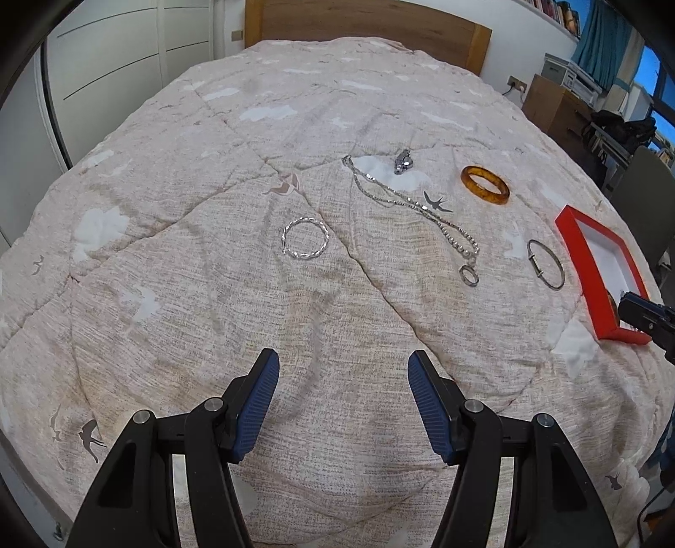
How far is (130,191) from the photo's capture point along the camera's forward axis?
0.220 meters

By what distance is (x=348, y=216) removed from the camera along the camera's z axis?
227 millimetres

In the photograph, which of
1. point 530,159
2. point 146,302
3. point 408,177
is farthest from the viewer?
point 530,159

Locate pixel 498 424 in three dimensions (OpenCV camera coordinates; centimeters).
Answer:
(4.8, 4.3, 6.1)

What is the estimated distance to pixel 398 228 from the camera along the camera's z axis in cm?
22.7

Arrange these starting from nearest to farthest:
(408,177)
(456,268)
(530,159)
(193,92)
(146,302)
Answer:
(146,302)
(456,268)
(408,177)
(530,159)
(193,92)

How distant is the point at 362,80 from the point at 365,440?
2.794 ft

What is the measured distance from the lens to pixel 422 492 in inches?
4.82

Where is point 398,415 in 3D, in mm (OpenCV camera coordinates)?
(36, 84, 152)

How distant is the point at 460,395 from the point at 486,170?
0.357 m

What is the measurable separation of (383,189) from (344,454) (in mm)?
241

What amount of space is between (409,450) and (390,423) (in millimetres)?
23

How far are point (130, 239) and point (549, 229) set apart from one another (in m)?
0.516

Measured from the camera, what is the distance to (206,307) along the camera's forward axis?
0.175 meters

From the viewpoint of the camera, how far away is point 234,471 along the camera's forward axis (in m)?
0.119

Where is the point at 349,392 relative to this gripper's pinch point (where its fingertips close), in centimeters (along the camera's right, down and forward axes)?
(0.5, 3.4, 2.8)

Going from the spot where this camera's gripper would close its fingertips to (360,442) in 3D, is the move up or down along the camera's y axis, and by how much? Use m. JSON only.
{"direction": "down", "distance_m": 0.062}

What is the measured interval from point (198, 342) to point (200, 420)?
4.56 inches

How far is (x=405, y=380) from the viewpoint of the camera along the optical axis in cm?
16.4

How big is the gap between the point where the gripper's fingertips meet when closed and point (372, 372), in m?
0.047

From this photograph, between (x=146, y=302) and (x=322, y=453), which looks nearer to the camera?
(x=322, y=453)

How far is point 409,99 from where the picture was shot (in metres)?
0.528

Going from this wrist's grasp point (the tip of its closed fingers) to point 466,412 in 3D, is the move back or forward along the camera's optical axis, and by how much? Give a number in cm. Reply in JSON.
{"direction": "back", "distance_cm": 6.1}

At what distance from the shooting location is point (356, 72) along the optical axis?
0.668 metres

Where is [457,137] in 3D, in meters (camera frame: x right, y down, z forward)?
(0.219, -0.284, 0.399)

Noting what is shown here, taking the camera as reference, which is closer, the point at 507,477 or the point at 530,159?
the point at 507,477

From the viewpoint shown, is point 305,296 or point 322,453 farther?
point 305,296
